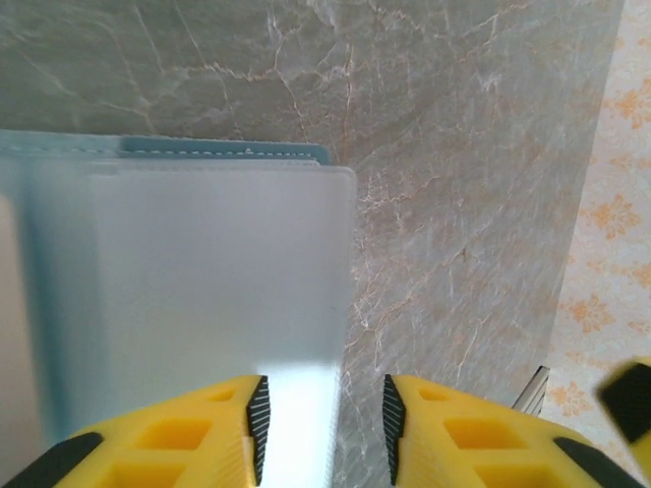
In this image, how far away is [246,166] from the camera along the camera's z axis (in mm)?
107

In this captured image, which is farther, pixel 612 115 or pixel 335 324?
pixel 612 115

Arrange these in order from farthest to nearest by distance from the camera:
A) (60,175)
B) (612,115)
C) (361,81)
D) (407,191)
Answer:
(612,115), (407,191), (361,81), (60,175)

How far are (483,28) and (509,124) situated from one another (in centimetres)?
7.5

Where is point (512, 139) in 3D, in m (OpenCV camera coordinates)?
(0.128, -0.070, 0.266)

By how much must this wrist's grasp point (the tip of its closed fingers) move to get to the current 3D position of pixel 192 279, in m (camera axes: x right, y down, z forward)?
(-0.033, -0.026, 0.004)

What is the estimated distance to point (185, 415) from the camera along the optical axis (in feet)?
0.230

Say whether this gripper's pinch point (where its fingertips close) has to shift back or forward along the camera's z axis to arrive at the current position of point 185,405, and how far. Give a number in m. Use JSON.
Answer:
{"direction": "back", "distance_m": 0.020}

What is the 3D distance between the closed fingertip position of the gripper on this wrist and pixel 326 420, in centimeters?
8.8

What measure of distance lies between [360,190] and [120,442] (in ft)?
0.379

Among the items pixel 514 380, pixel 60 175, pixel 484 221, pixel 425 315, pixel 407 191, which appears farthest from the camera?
pixel 514 380

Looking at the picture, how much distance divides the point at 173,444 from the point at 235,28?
0.312 feet

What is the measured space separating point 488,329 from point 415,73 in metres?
0.232

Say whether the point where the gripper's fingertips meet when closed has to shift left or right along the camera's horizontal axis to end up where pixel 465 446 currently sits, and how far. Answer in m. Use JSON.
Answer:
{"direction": "right", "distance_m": 0.024}

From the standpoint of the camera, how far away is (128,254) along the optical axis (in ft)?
0.275

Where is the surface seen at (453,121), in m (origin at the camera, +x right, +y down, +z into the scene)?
(0.066, -0.061, 0.198)

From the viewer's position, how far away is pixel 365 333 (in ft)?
0.590

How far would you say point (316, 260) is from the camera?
0.464 ft

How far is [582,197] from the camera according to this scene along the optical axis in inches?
20.83

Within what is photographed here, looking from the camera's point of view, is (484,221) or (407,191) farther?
(484,221)

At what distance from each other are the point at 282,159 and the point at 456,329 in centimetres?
19.8

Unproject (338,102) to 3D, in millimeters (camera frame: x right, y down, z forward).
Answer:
(6, -48, 134)

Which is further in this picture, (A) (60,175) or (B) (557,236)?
(B) (557,236)

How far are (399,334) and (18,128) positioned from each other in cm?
17.7

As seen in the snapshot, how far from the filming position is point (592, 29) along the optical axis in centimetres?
36.2

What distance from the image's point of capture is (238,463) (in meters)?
0.071

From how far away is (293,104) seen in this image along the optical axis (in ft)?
0.393
